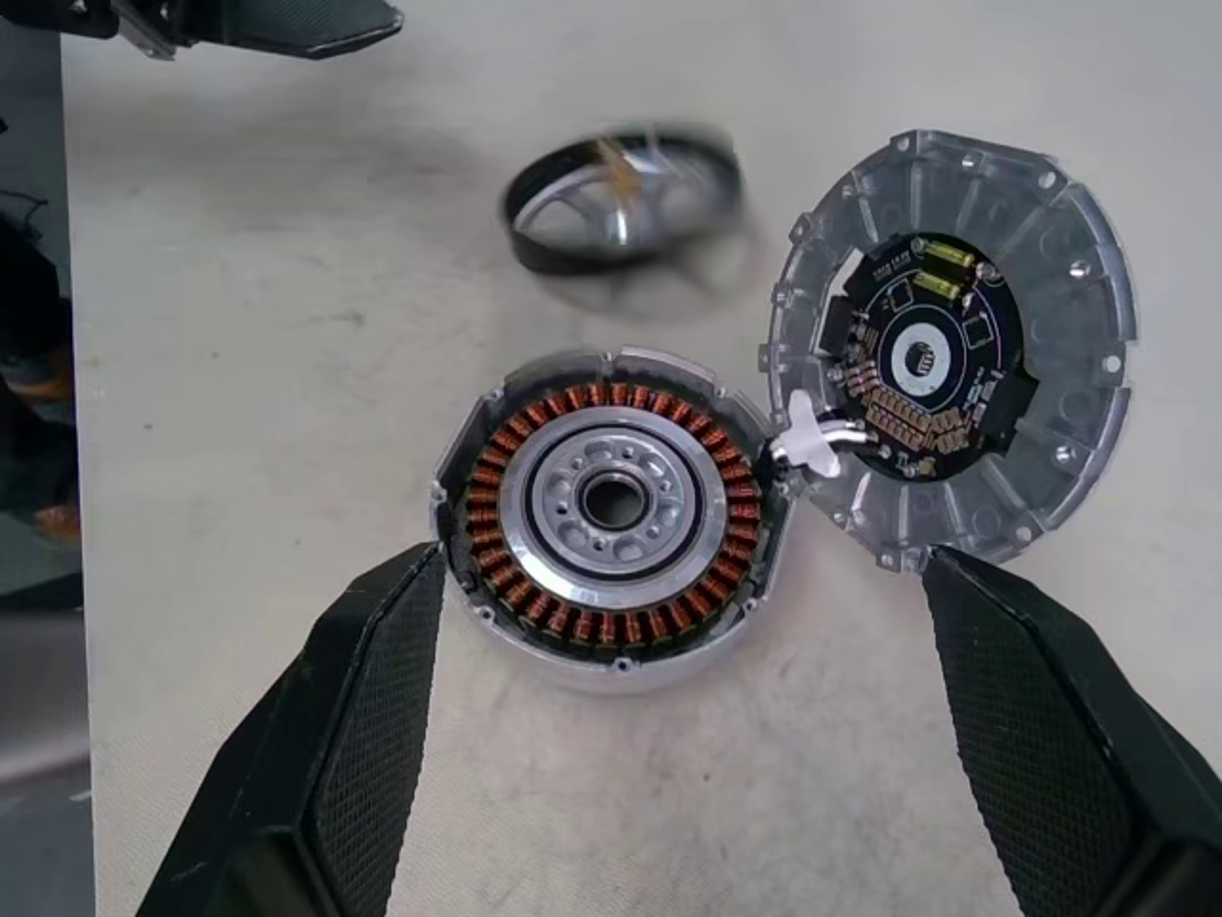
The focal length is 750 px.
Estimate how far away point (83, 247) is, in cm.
26.7
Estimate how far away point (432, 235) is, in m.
0.270
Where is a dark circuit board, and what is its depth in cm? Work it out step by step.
Position in the image: (923, 333)
Opposite edges: (886, 245), (971, 462)
Apparent span = √((971 − 886)² + (462 − 245)²) = 233 px
Real span ≈ 5.1 cm
Depth = focal length × real span / apparent span = 750 × 5.1 / 233 = 16.4 cm
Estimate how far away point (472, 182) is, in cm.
28.5
